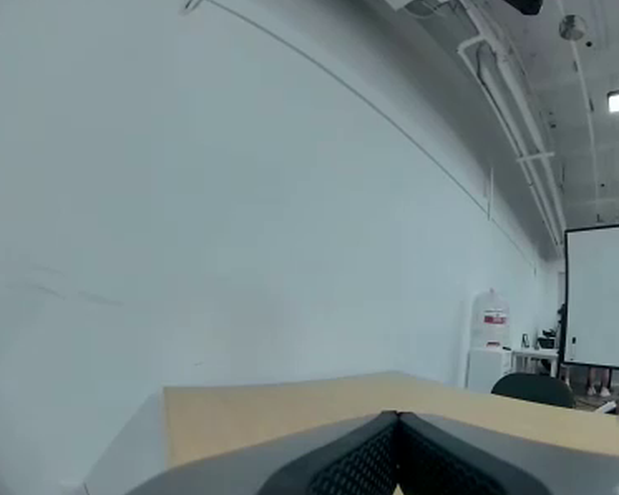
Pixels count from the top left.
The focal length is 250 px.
From the camera's viewpoint, the farther of the spot at pixel <387, 68> and the spot at pixel <334, 248> is the spot at pixel <387, 68>.
The distance from the camera to the spot at pixel <508, 339> comes out to 140 cm.
The distance from the camera to the spot at pixel <336, 266> comes out to 101 cm.
The spot at pixel <385, 321> lies at roughly 111 cm from the camera.
The spot at pixel <448, 291> is at a depth of 143 cm.
The estimated depth of the spot at pixel <433, 412> from the camera is 54 cm.
